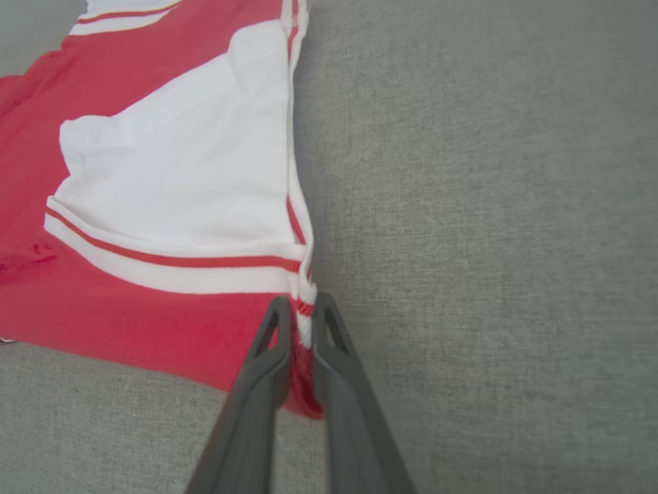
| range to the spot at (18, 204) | 7.1 in |
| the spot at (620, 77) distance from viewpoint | 4.7 in |
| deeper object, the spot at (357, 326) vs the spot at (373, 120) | The spot at (373, 120) |
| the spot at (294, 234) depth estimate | 4.7 in |
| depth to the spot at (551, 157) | 4.6 in |
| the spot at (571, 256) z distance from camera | 4.2 in |
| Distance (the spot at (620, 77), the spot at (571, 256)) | 2.5 in |
